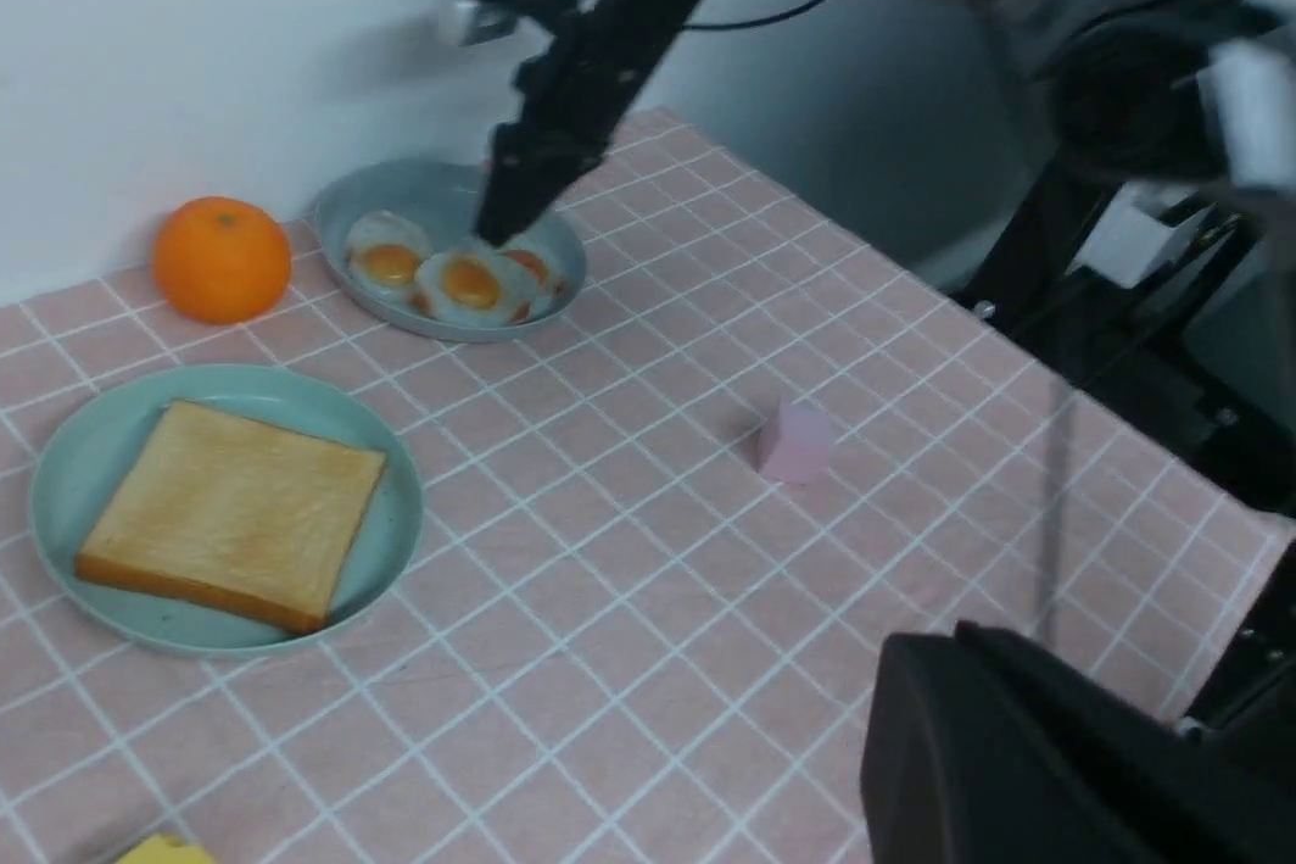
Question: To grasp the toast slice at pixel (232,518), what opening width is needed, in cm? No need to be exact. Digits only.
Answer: 12

